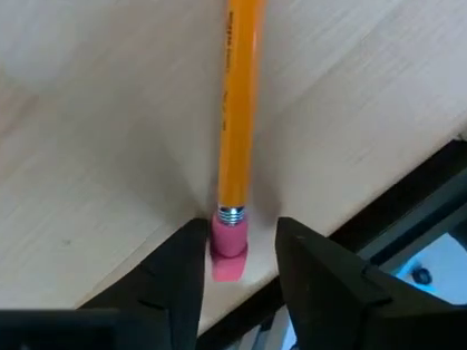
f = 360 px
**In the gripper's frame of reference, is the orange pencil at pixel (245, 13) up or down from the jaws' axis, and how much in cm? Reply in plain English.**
Shift 6.1 centimetres up to line up.

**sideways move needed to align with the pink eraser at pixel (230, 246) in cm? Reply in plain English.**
My estimate is 0.2 centimetres to the left.

